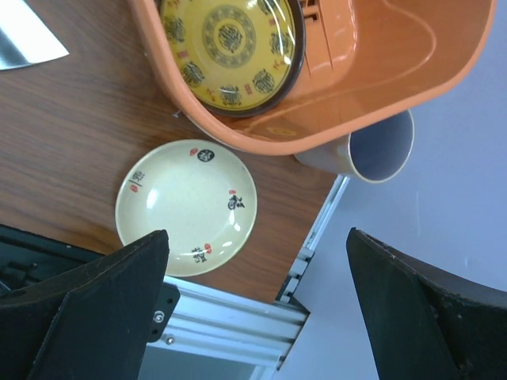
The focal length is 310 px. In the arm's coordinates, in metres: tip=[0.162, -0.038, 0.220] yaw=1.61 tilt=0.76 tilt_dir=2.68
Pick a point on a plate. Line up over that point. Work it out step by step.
Plate: pixel (191, 189)
Going straight down, the gripper lands at: (179, 171)
Error right in the picture ≈ 0.013 m
Error up in the picture ≈ -0.021 m
Picture right, in the arm's axes = (cos(yaw), sin(yaw)) = (cos(1.61), sin(1.61)) = (-0.039, 0.999)
Picture up, in the arm's axes = (-sin(yaw), cos(yaw)) = (-0.999, -0.039)
Move = error right × picture right + error up × picture up = 0.013 × (-0.039, 0.999) + (-0.021) × (-0.999, -0.039) = (0.020, 0.014) m
Target = tip + move = (0.162, -0.038) + (0.020, 0.014) = (0.182, -0.024) m
Length of the move = √(0.020² + 0.014²) = 0.024 m
Lined up already (within 0.02 m)? 0.024 ≥ 0.02, so no
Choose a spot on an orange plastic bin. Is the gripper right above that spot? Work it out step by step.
Orange plastic bin: pixel (383, 57)
Going straight down, the gripper lands at: (179, 171)
Error right in the picture ≈ 0.209 m
Error up in the picture ≈ 0.119 m
Picture right, in the arm's axes = (cos(yaw), sin(yaw)) = (cos(1.61), sin(1.61)) = (-0.039, 0.999)
Picture up, in the arm's axes = (-sin(yaw), cos(yaw)) = (-0.999, -0.039)
Move = error right × picture right + error up × picture up = 0.209 × (-0.039, 0.999) + 0.119 × (-0.999, -0.039) = (-0.127, 0.204) m
Target = tip + move = (0.162, -0.038) + (-0.127, 0.204) = (0.035, 0.166) m
Length of the move = √((-0.127)² + 0.204²) = 0.240 m
Lined up (within 0.02 m)? 0.240 ≥ 0.02, so no
